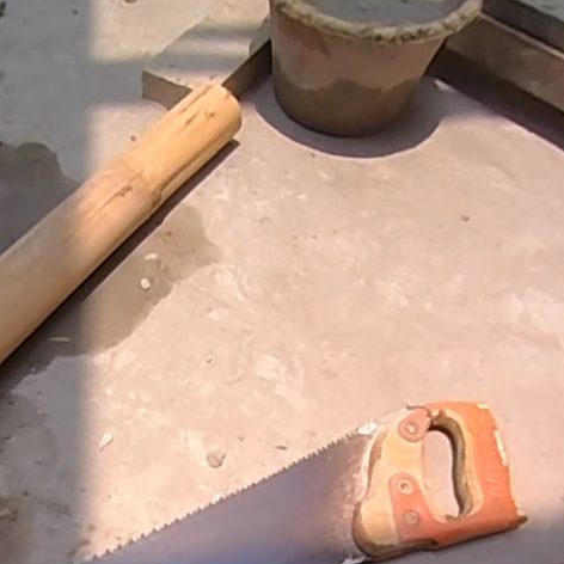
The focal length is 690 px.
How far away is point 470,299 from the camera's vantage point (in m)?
0.728

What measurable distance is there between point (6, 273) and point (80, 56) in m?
0.424

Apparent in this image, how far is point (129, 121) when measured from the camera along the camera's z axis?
82.4 cm

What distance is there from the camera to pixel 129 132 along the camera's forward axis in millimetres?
814

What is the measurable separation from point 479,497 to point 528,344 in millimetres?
193

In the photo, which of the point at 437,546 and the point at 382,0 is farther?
the point at 382,0

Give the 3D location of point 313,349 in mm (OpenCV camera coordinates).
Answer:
(28, 66, 660)

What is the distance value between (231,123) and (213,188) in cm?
7.2

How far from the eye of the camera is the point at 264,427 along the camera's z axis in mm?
595

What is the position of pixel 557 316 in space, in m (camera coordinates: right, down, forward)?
(0.269, 0.037, 0.727)

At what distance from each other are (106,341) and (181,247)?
0.443ft

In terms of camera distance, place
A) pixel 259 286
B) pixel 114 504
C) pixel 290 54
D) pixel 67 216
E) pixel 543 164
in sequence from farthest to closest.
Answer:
pixel 543 164 > pixel 290 54 > pixel 259 286 > pixel 67 216 > pixel 114 504

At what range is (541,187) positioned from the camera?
0.846 metres

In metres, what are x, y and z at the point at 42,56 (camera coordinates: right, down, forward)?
(-0.310, -0.287, 0.893)

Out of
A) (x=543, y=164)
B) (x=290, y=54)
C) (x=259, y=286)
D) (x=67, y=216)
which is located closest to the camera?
(x=67, y=216)

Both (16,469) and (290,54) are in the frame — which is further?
(290,54)

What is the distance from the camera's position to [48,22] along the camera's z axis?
933mm

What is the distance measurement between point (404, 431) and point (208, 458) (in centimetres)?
16.5

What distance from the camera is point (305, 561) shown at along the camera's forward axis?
51.4 cm

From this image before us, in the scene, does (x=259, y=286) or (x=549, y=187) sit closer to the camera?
(x=259, y=286)

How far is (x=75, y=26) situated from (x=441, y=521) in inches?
30.39

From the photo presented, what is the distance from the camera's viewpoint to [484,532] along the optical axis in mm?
542

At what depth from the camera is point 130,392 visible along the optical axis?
1.962 ft
